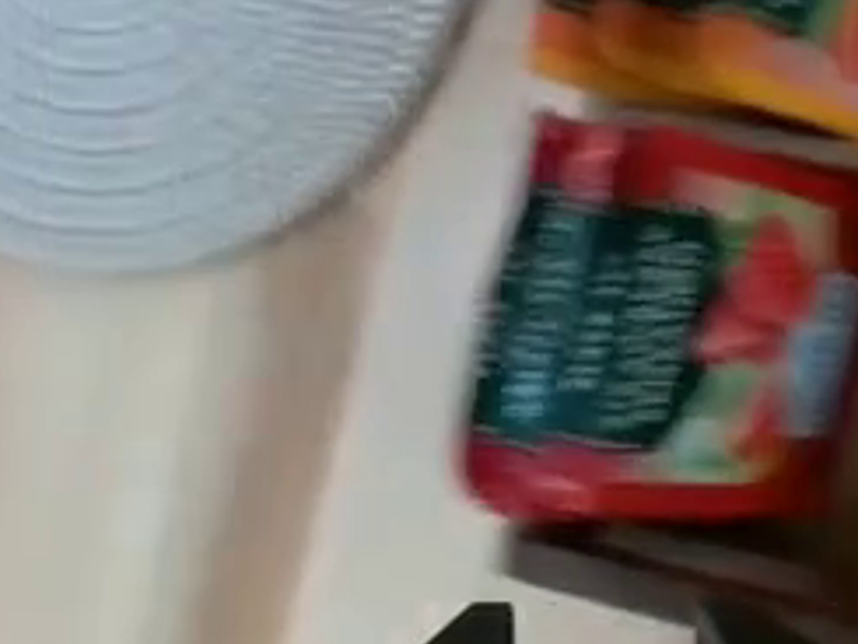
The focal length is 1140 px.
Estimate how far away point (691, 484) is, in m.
0.206
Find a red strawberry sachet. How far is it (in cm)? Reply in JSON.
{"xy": [684, 295], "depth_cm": 19.2}
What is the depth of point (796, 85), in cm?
18.0
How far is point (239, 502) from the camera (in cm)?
28.9
